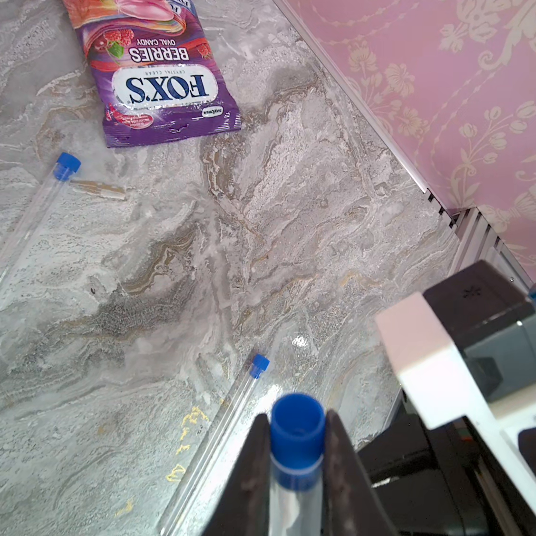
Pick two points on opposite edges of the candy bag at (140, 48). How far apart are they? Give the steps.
Actual size ≈ 11.6 cm
Endpoints: (89, 65), (202, 29)
Size in the image = √((202 − 89)² + (65 − 29)²) = 119 px
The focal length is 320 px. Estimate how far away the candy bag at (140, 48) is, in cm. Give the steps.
Distance = focal length × actual size ÷ size in the image = 320 × 11.6 ÷ 119 = 31.2 cm
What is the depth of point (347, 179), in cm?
43.3
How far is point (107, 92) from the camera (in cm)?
27.8
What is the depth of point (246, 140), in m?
0.370
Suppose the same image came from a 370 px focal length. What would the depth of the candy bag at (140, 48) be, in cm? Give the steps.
Distance = focal length × actual size ÷ size in the image = 370 × 11.6 ÷ 119 = 36.1 cm
